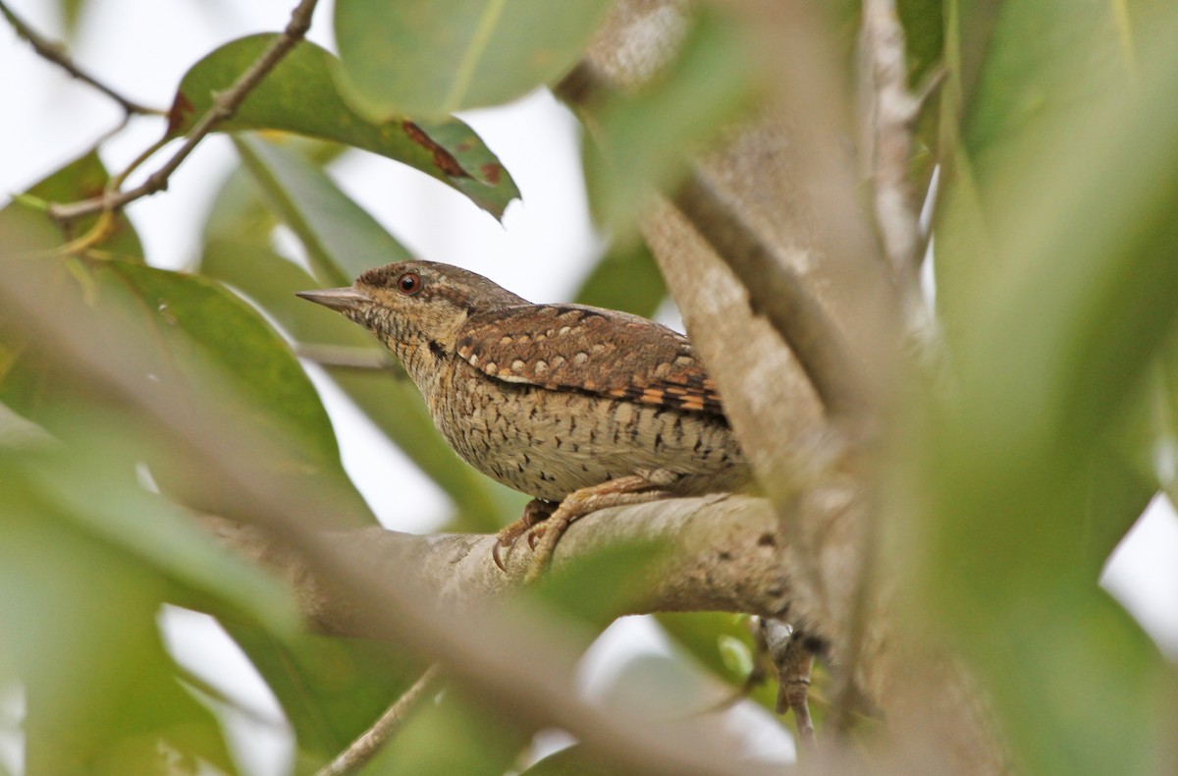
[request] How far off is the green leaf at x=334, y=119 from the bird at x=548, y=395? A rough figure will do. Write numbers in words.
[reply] Eight centimetres.
